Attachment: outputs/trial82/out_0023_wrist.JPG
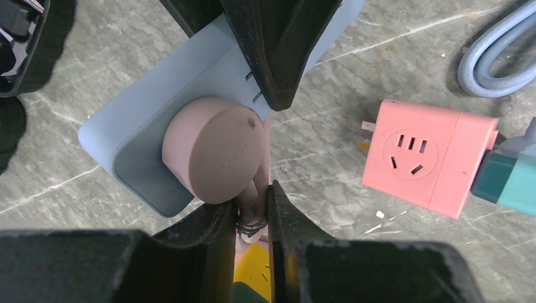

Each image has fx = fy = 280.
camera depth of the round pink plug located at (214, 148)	0.087 m
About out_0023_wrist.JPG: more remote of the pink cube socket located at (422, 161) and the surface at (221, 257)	the pink cube socket located at (422, 161)
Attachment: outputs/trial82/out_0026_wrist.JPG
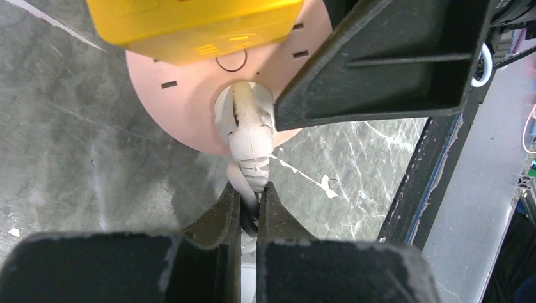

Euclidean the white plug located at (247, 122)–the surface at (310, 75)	0.032 m
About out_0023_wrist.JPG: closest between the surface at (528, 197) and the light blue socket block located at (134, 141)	the light blue socket block located at (134, 141)
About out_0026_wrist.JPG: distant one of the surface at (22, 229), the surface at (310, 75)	the surface at (22, 229)
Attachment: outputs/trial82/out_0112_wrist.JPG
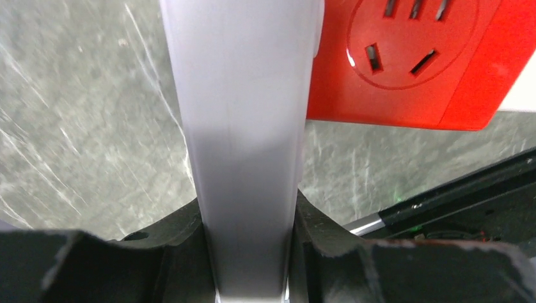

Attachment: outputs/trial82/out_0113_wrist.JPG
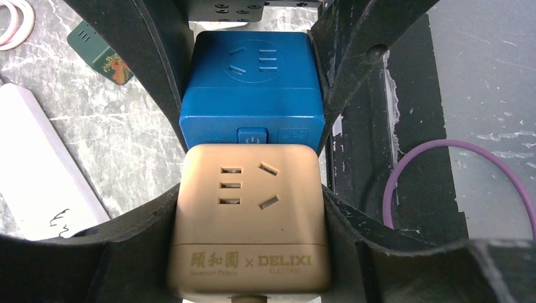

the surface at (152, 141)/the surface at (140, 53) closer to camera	the surface at (140, 53)
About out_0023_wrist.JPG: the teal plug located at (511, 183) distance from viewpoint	0.142 m
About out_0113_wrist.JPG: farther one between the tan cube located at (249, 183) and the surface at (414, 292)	the tan cube located at (249, 183)
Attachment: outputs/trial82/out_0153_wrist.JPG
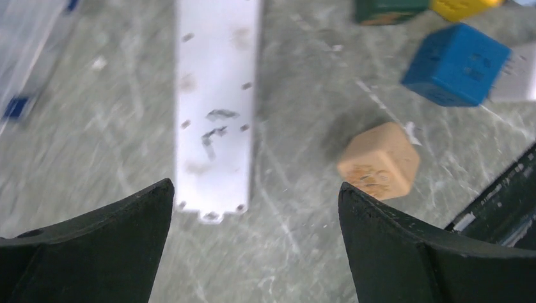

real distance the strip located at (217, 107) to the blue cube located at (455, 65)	0.228 m
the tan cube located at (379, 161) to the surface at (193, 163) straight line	0.183 m
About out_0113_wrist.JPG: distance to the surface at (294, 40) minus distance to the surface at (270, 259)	0.038 m
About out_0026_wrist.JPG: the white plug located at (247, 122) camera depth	0.117 m
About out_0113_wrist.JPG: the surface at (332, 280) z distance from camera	0.095 m
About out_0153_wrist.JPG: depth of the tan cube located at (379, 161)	0.253 m
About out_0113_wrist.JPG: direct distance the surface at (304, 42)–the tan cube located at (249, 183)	0.072 m
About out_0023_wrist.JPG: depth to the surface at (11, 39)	0.273 m
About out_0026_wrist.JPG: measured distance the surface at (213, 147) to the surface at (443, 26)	0.115 m
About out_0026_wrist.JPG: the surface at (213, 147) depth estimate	0.143 m
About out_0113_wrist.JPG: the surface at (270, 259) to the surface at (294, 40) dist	0.097 m
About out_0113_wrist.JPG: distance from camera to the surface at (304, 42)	0.129 m
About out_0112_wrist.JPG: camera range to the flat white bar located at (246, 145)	0.070 m
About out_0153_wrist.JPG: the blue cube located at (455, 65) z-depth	0.254 m
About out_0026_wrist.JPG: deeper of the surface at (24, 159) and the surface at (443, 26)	the surface at (24, 159)
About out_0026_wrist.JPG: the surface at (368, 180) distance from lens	0.301 m
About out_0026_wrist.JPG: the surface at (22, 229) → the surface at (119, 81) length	0.089 m
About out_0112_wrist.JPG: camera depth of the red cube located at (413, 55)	0.072 m
